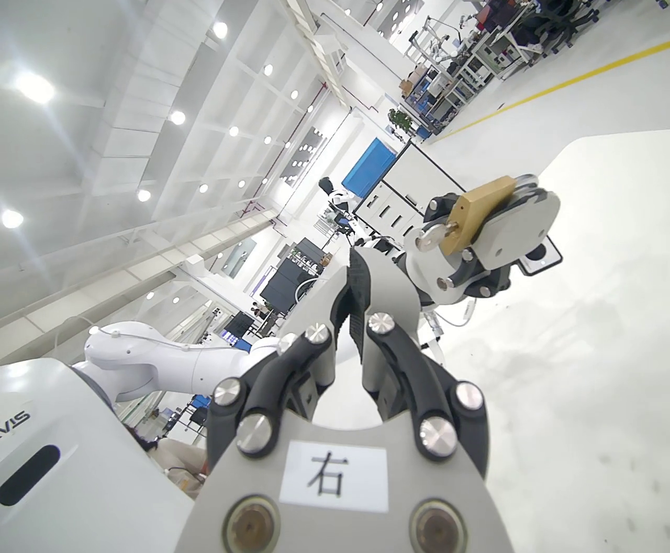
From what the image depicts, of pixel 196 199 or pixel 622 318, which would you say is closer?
pixel 622 318

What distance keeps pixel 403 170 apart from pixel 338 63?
461.4 centimetres

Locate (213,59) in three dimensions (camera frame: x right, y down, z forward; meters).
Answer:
(-1.727, -2.629, 3.103)

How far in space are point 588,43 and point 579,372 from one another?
3.83 metres

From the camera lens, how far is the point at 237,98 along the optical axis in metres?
3.93

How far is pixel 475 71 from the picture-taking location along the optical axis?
449.7cm

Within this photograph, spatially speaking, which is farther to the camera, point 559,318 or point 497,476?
point 559,318

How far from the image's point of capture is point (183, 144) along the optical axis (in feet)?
11.81

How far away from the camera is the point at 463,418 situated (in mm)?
66

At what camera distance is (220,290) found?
4.59 metres

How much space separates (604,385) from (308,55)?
619.3 cm

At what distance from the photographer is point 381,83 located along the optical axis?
193.30 inches

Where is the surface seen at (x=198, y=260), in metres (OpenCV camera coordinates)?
(-2.751, -0.001, 4.606)

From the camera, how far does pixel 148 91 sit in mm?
2677

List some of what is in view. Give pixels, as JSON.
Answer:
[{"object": "padlock", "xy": [480, 211]}, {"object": "silver key", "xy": [430, 239]}]

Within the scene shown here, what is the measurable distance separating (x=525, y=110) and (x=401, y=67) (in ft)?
9.93

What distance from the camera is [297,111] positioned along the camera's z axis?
574.6cm
